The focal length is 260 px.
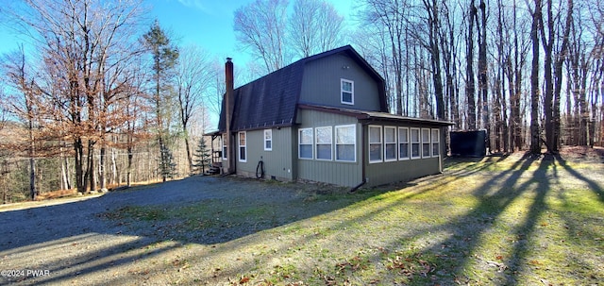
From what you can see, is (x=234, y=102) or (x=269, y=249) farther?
(x=234, y=102)

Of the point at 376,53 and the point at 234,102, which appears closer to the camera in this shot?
the point at 234,102

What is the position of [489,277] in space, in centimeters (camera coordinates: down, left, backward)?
(153, -213, -295)

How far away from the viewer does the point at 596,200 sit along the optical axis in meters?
6.08

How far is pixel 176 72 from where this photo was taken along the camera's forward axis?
22.2 m

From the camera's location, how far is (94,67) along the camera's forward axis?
13.4 m

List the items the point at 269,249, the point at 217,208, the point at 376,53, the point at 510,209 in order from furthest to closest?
the point at 376,53
the point at 217,208
the point at 510,209
the point at 269,249

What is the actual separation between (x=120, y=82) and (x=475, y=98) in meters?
24.4

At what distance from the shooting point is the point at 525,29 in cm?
1966

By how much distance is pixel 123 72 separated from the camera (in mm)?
14062

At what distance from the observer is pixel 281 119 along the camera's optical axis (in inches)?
439

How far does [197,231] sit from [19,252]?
2796mm

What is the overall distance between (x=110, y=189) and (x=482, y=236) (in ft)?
53.6

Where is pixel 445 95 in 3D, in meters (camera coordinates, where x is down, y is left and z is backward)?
(-4.03, -12.29, -22.14)

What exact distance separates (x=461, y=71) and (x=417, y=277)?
993 inches

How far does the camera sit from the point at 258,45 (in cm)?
2381

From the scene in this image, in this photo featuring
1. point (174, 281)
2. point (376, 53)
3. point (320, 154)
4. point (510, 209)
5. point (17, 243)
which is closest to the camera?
point (174, 281)

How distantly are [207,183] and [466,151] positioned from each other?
1614 cm

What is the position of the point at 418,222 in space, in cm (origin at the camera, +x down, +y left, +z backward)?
(154, -226, -504)

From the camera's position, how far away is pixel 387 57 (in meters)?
25.0

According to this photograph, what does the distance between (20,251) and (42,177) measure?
69.3 ft

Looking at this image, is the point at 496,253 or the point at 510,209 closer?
the point at 496,253

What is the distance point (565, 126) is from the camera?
20859 millimetres
